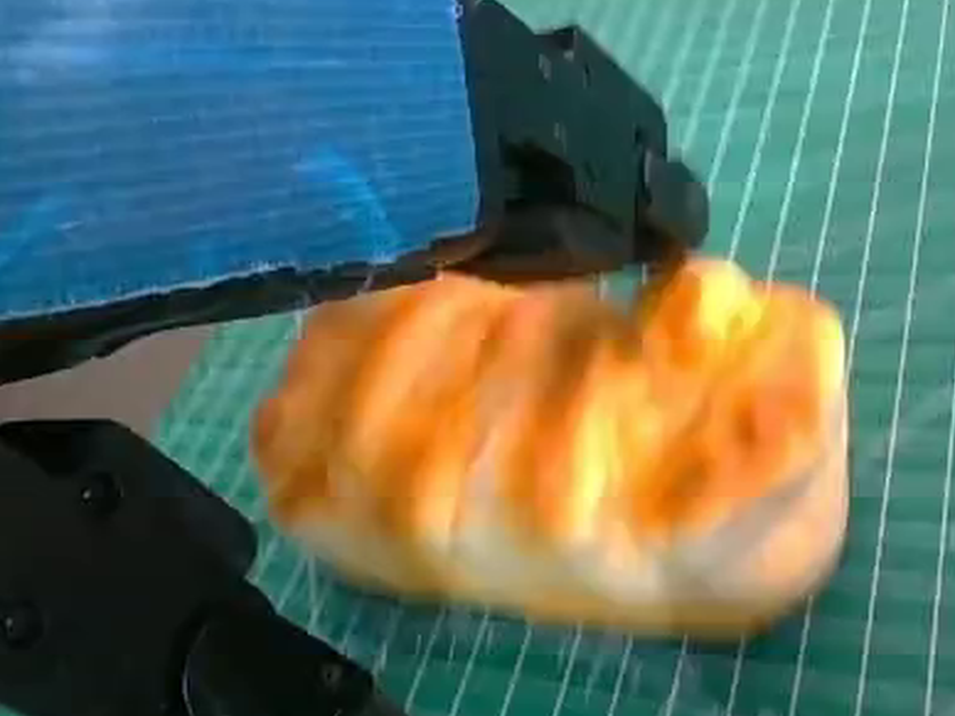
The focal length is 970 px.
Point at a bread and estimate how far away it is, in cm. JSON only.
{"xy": [555, 453], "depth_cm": 14.6}
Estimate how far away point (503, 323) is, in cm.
16.2
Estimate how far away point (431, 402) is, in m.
0.16
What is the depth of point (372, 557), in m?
0.17
